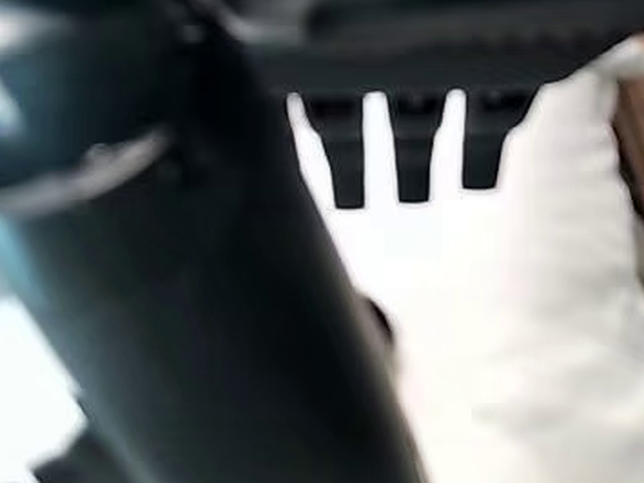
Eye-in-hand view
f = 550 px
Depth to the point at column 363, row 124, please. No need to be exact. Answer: 12 cm
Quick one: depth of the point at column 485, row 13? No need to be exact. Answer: 5 cm
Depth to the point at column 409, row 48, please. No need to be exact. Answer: 6 cm
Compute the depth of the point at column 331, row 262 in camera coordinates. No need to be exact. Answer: 7 cm
